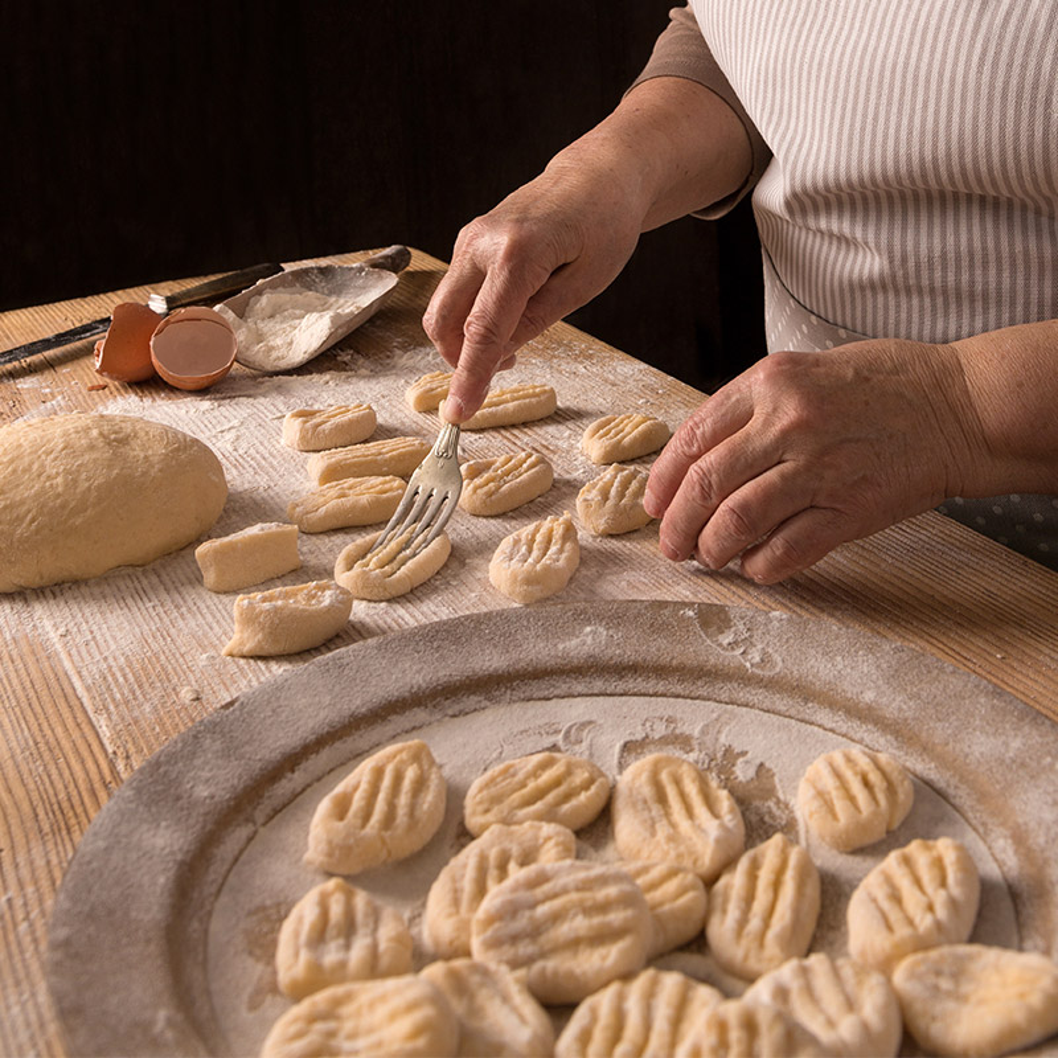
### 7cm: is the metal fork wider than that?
no

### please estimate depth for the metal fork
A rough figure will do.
92cm

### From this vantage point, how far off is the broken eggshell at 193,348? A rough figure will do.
109cm

